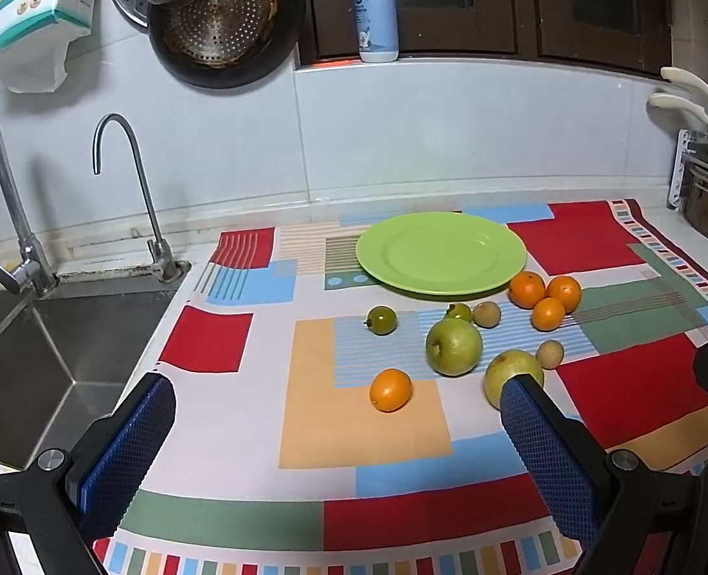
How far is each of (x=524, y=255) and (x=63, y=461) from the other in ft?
1.592

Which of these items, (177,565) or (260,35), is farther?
(260,35)

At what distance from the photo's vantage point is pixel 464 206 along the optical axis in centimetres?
59.9

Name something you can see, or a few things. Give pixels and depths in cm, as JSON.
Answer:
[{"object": "empty green plate", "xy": [441, 252], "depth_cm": 50.7}]

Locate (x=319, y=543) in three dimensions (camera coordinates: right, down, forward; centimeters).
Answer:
(-2.0, 16.3, 21.2)

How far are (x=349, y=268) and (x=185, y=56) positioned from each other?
0.368 meters

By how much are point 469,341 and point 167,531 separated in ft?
0.892

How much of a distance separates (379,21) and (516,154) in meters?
0.298

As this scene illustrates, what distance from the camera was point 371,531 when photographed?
0.715 ft

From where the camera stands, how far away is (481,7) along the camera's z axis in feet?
1.638

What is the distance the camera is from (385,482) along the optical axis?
25.0 cm

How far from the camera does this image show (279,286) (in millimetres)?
476

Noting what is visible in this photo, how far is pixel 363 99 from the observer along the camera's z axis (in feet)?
1.706

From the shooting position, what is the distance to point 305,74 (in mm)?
496

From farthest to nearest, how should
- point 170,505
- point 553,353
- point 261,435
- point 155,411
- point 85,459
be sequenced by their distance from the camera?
point 553,353, point 261,435, point 170,505, point 155,411, point 85,459

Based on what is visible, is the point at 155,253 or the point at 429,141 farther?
the point at 429,141

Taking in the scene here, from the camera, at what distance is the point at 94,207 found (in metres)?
0.576

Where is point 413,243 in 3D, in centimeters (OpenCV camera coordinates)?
(8.1, -5.9, 53.4)
